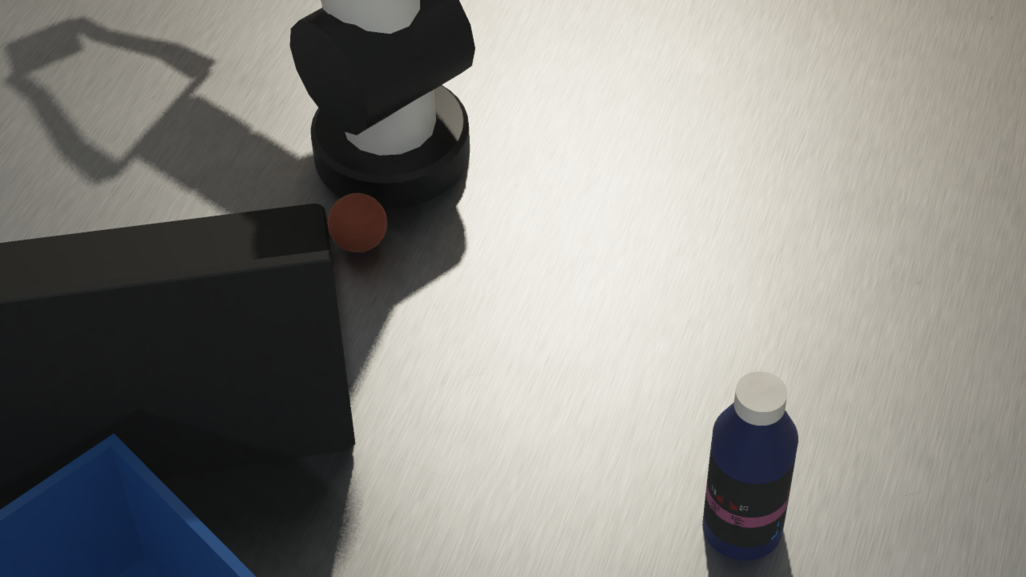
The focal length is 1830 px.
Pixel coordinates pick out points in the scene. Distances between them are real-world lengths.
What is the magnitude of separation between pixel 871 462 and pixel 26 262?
60.9 cm

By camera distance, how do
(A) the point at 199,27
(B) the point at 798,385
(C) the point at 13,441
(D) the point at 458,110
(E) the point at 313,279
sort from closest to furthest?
(E) the point at 313,279 < (C) the point at 13,441 < (B) the point at 798,385 < (D) the point at 458,110 < (A) the point at 199,27

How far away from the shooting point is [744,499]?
3.604ft

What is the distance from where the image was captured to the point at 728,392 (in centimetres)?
123.6

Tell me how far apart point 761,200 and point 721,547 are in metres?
0.31

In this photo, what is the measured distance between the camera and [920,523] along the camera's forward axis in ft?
3.82

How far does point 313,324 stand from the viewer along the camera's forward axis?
108.5 cm

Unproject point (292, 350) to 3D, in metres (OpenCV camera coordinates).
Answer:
(-0.133, 0.038, 1.104)

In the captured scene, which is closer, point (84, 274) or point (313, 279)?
point (313, 279)

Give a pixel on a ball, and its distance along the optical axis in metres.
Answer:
(357, 223), 1.294 metres

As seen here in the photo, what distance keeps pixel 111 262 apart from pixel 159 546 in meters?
0.28

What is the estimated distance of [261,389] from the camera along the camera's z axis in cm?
113.2

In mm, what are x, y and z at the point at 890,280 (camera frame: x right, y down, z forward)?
(269, -6, 1300)

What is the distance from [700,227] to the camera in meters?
1.34

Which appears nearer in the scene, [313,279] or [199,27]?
[313,279]

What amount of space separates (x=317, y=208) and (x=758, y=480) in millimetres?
423

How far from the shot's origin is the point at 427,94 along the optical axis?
4.341 ft

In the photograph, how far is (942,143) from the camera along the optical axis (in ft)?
4.56
